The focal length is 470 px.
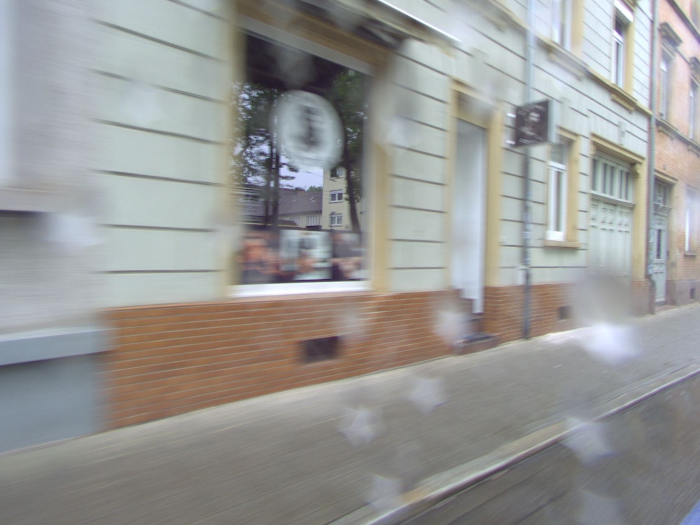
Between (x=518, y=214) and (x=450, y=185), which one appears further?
(x=518, y=214)

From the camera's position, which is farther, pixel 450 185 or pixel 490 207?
pixel 490 207

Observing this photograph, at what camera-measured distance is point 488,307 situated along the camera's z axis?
23.2 ft

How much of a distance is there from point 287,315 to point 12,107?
8.51 feet

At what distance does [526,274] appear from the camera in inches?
294

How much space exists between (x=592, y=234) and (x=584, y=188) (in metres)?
1.25

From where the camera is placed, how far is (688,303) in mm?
13870

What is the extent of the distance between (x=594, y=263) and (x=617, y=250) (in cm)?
121

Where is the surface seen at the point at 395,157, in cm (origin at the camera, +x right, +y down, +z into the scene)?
(53, -118, 553)

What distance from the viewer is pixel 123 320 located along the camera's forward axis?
136 inches

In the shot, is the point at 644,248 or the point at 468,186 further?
the point at 644,248

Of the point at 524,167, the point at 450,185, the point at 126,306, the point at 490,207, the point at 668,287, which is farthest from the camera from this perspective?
the point at 668,287

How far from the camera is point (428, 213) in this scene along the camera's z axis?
5983mm

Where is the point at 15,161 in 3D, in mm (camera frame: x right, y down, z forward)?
(-2197, -638, 3062)

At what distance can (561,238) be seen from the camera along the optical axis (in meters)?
8.40

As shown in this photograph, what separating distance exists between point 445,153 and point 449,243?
3.73ft

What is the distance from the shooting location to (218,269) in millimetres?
4061

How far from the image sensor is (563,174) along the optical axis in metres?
9.05

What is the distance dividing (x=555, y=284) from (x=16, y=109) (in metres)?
7.81

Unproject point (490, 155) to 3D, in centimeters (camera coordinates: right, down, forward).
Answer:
(210, -154, 707)

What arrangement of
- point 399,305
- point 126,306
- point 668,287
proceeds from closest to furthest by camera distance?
point 126,306
point 399,305
point 668,287

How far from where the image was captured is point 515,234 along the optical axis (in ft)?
24.3

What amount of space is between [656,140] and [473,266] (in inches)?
301
